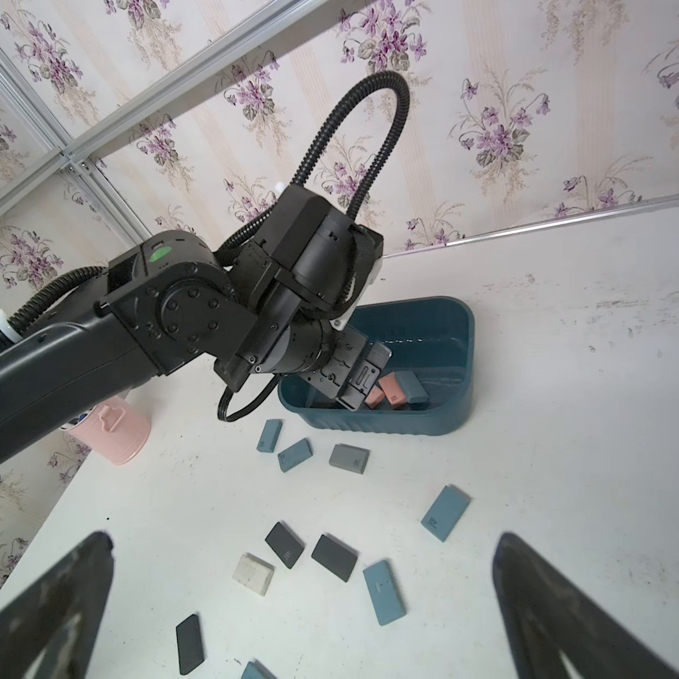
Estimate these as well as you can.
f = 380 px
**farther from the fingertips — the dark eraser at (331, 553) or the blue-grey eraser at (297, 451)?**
the blue-grey eraser

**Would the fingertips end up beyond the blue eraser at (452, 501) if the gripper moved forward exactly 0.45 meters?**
yes

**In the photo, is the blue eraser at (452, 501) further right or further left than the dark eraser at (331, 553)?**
right

